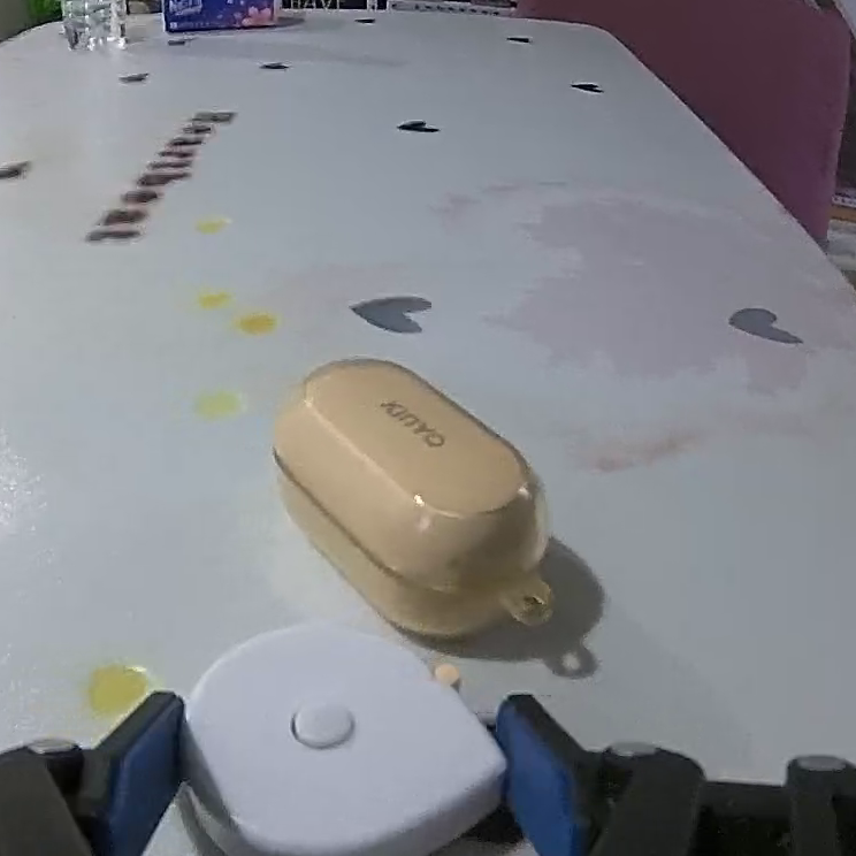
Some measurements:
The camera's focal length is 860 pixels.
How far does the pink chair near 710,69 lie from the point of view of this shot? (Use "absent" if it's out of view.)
57.7 inches

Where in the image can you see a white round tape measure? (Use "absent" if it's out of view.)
342,771

